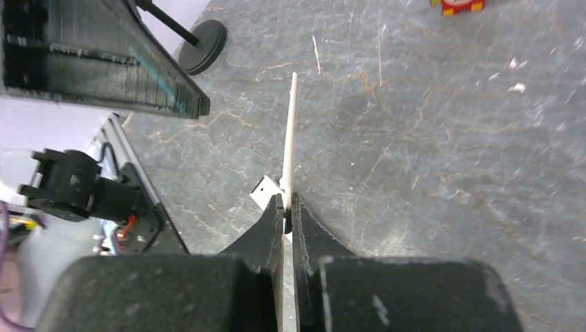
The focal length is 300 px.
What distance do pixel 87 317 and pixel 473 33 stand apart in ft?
1.165

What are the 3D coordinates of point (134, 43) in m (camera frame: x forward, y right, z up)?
(0.145, -0.077, 0.060)

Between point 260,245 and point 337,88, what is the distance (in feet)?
0.993

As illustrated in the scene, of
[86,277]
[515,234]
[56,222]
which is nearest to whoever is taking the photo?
[86,277]

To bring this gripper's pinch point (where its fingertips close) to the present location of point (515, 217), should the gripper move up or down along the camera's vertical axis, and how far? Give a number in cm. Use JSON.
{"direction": "down", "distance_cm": 2.1}

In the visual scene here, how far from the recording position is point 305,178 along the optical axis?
1.102 ft

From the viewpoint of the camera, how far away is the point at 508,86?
0.254 meters

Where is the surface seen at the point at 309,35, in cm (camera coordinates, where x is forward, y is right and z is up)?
(41.6, 2.6, 18.3)

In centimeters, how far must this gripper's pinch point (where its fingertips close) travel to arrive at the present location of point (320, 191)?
17.4

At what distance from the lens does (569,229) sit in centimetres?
20.2

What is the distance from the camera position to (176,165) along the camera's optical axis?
1.585 ft

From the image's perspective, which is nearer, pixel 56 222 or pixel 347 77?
pixel 347 77

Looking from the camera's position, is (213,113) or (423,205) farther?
(213,113)

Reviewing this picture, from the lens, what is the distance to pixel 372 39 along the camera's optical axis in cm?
35.3

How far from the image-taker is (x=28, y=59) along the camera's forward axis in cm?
13.4

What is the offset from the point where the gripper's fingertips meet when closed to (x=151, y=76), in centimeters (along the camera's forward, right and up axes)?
(0.1, -6.9, 6.3)

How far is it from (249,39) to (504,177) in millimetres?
417

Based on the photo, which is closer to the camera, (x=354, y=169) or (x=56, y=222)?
(x=354, y=169)

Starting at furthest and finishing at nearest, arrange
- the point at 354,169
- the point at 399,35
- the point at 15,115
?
the point at 15,115
the point at 399,35
the point at 354,169

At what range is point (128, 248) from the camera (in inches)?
18.25

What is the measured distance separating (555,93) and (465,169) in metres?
0.088

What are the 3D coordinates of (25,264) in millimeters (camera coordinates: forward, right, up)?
(664, -597, -220)

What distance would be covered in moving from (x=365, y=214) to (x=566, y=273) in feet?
0.473

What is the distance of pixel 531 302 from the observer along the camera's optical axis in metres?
0.200

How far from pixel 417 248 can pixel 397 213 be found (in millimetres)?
35

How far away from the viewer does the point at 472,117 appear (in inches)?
10.28

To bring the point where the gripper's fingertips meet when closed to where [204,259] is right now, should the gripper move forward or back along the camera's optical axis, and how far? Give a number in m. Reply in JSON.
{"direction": "back", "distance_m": 0.116}
